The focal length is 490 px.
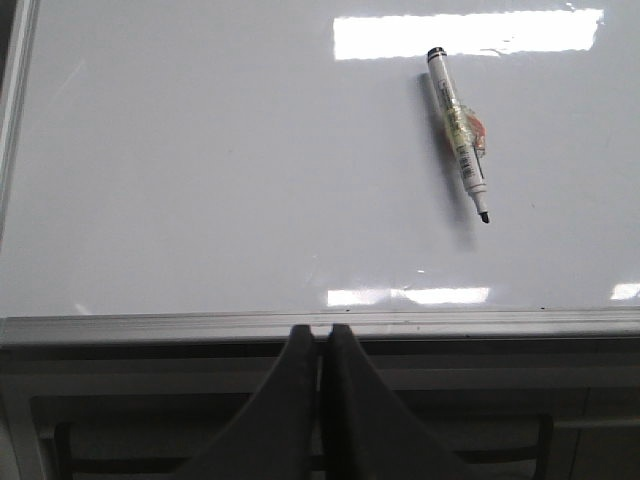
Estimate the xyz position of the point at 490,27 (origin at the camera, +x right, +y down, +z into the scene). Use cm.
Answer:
(13.9, -15.7, 40.6)

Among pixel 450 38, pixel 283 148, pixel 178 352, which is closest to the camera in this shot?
pixel 178 352

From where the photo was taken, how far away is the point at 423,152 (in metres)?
0.374

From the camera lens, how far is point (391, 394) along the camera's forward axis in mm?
82

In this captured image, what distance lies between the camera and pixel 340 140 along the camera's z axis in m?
0.374

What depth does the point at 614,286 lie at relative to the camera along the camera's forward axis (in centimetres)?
35.7

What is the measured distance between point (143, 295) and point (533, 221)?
0.284 meters

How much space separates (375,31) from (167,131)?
0.600ft

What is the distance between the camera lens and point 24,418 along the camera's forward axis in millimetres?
372

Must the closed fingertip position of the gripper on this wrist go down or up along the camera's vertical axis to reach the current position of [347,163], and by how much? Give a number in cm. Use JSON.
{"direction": "up", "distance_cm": 7.6}

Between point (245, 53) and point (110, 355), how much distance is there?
24.3cm

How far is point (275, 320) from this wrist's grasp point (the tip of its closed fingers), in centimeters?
22.8

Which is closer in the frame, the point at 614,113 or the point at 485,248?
the point at 485,248

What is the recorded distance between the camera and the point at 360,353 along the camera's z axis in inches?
3.78

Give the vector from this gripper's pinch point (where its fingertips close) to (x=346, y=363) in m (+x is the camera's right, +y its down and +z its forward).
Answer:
(0.005, -0.006, -0.024)

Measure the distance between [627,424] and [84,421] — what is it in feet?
1.454

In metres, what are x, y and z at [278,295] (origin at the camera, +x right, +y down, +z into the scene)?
(-0.029, 0.053, 0.344)

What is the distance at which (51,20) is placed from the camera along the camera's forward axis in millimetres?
385

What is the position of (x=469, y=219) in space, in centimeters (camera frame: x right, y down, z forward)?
(11.0, -0.1, 36.3)

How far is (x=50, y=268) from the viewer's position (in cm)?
34.0

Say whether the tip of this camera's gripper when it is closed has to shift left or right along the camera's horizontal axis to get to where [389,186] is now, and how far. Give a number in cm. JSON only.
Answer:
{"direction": "right", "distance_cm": 5.2}

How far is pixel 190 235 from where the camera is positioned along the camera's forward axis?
350 millimetres

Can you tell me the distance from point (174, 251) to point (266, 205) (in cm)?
7.2

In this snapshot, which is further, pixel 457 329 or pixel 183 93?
pixel 183 93

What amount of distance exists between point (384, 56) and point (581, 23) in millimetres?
168

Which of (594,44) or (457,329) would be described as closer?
(457,329)

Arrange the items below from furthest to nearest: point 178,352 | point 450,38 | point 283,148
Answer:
point 450,38
point 283,148
point 178,352
